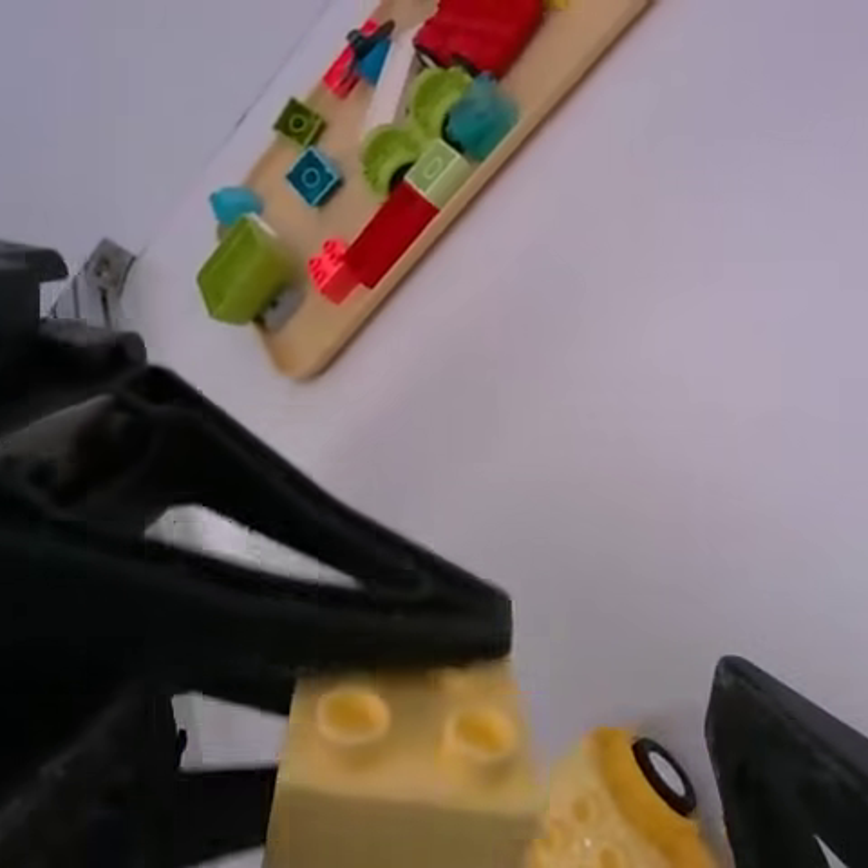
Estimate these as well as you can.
Question: What is the fingertip distance to the yellow block at 405,780? Tell me briefly.
Answer: Something like 0.7 inches.

